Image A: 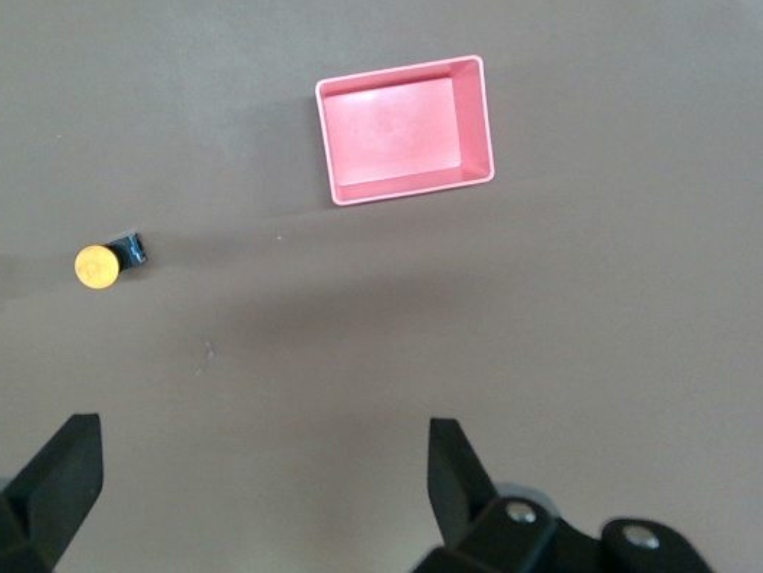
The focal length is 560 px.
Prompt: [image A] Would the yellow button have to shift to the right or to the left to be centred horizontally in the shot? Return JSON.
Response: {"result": "right"}

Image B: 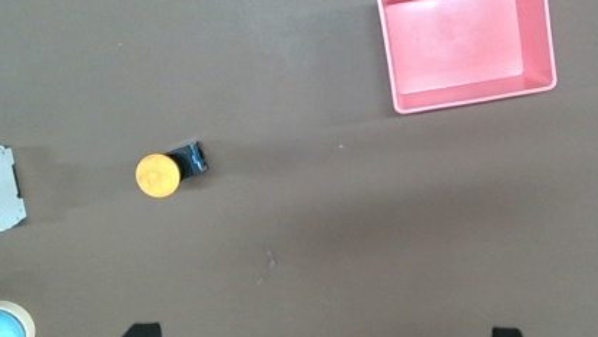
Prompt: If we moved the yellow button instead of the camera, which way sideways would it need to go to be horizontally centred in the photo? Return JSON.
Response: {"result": "right"}

